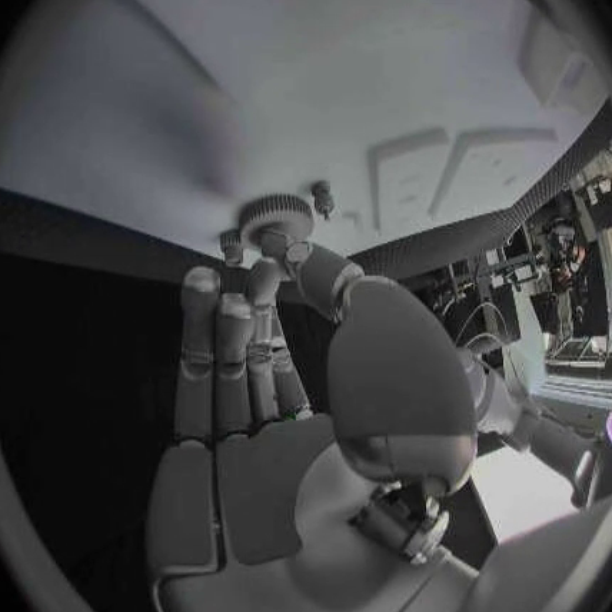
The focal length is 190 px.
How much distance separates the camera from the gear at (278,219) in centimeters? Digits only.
13.0
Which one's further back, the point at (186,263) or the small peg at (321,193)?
point at (186,263)
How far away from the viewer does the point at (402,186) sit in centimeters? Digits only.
12.6
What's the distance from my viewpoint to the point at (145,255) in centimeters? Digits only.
14.6
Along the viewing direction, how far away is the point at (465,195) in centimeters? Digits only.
14.5
